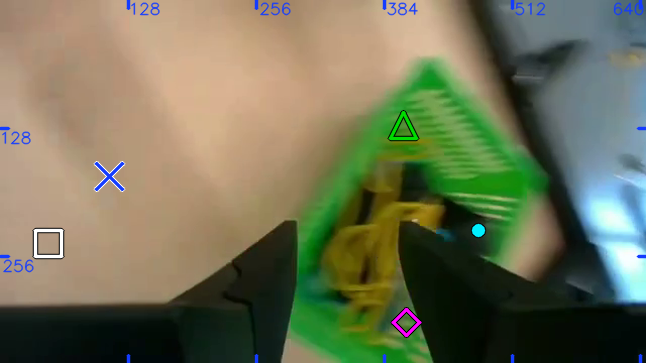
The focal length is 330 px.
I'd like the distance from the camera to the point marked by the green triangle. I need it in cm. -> 21.7 cm.
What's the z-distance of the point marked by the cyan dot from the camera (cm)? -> 19.6 cm.
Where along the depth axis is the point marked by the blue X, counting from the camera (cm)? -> 15.7 cm.
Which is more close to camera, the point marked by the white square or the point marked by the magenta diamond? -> The point marked by the white square.
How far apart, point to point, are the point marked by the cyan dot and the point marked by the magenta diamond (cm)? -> 6.9 cm.
